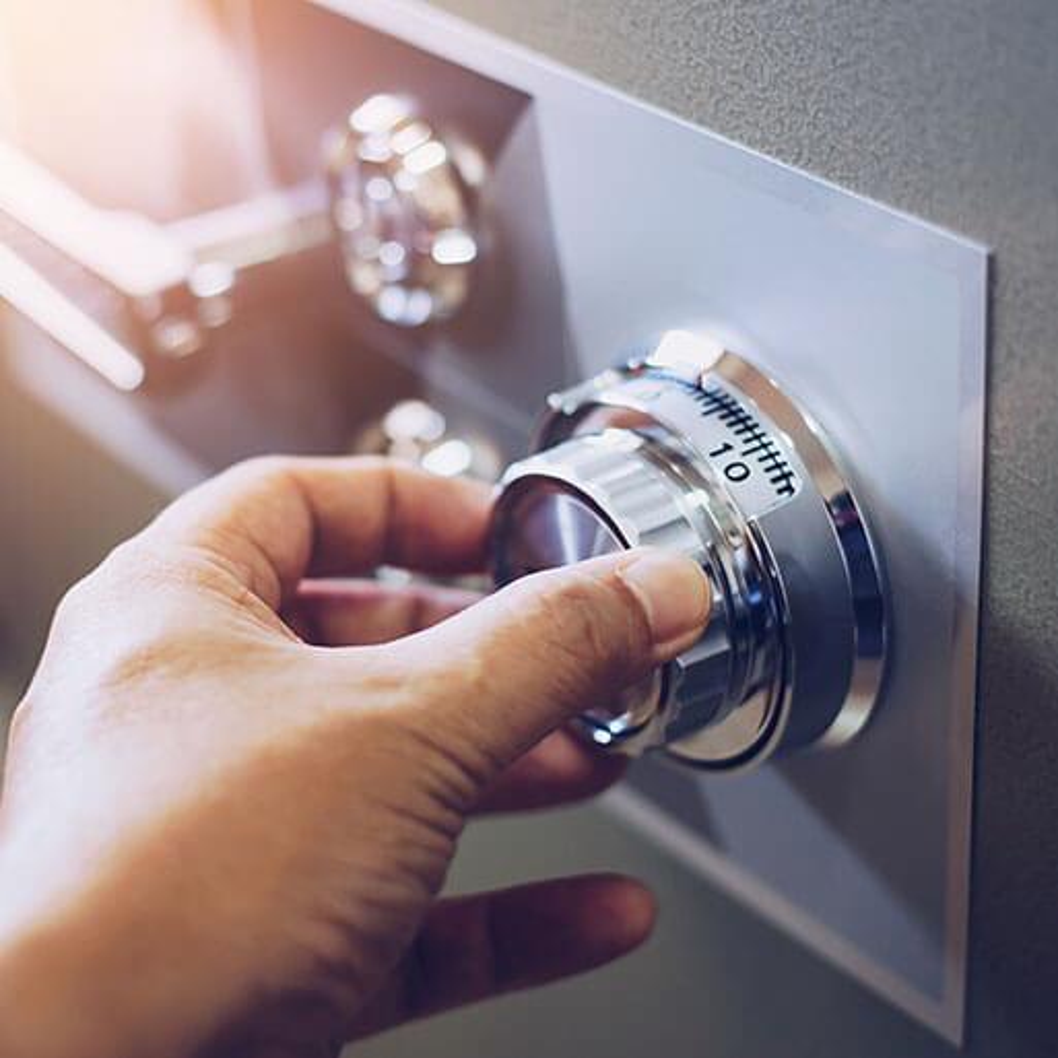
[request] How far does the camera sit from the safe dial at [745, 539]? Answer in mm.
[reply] I'd estimate 484 millimeters.
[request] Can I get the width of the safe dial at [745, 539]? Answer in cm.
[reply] Somewhere near 8.0 centimeters.
